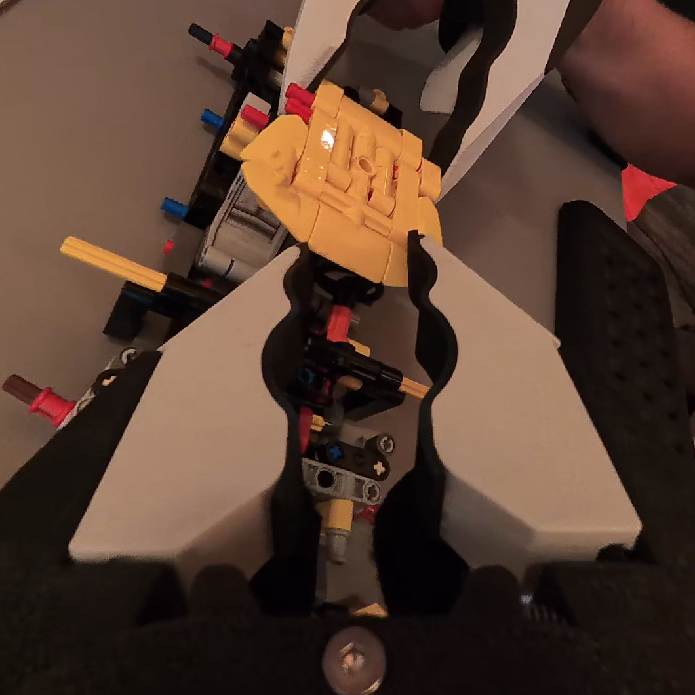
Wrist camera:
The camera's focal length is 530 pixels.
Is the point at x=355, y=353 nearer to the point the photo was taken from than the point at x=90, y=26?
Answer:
Yes
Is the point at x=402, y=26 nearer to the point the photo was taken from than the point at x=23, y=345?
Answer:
No
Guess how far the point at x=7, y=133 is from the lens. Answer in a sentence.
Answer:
It's about 16.3 centimetres away.
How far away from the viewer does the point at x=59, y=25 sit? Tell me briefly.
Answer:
Approximately 18.6 centimetres.
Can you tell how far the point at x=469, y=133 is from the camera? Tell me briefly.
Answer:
16.9 centimetres, roughly.
